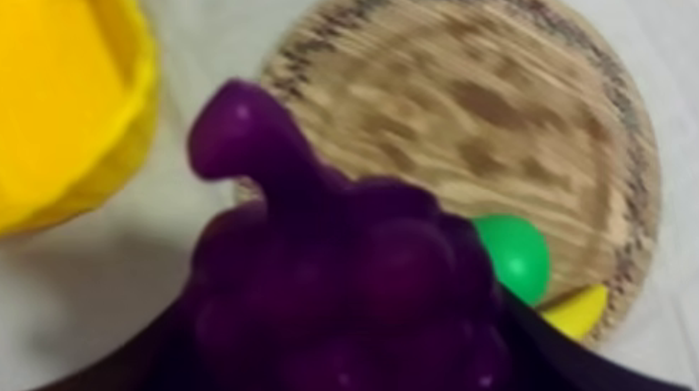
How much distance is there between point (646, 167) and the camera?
0.398 metres

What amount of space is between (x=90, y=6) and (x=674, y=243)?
508 millimetres

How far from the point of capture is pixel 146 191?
0.373 metres

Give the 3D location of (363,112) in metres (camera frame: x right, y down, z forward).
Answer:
(0.010, -0.059, 0.390)

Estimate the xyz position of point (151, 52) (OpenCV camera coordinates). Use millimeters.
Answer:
(-103, -75, 270)

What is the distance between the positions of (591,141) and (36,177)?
0.423 meters

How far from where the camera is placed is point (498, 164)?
395mm

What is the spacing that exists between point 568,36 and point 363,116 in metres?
0.179

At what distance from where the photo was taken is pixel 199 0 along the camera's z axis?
389mm

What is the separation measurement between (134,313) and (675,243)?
429 mm

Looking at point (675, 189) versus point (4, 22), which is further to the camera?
point (675, 189)

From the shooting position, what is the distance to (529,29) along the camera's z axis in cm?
40.0

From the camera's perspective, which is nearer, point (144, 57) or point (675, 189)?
point (144, 57)

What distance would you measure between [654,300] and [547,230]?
0.388ft

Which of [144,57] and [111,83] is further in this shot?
[111,83]

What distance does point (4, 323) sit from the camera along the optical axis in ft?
1.150

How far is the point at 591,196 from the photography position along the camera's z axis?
39.8cm

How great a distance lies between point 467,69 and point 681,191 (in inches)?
8.49

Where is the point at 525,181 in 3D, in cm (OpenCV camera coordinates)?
(13.1, -1.0, 39.6)

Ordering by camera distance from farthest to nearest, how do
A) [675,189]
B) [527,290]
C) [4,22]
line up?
[675,189] → [4,22] → [527,290]

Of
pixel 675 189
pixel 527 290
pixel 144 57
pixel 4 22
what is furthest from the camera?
pixel 675 189

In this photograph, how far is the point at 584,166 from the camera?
400mm

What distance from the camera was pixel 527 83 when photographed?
1.322ft
